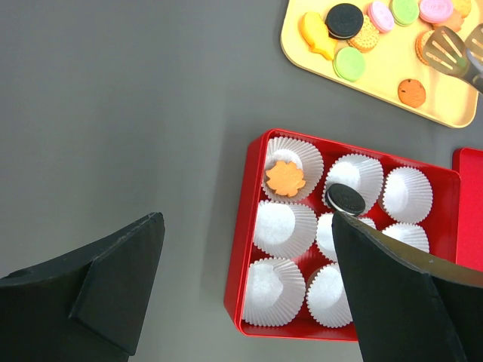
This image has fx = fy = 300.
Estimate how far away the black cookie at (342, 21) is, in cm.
37.9
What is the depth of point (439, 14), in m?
0.409
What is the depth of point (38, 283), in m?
0.063
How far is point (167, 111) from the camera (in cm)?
32.1
